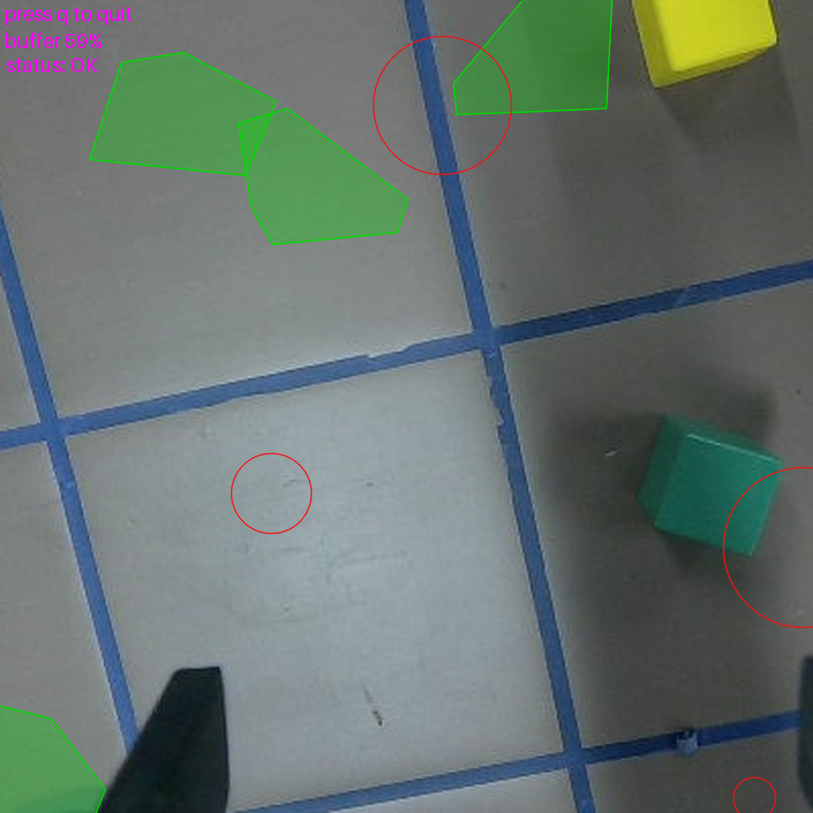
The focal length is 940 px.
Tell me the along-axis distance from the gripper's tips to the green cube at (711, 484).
11.4 inches
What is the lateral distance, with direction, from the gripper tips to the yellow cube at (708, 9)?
Right 4.4 inches
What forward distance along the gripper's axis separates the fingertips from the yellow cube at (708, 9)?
11.2 inches
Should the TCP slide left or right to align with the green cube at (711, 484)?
Right
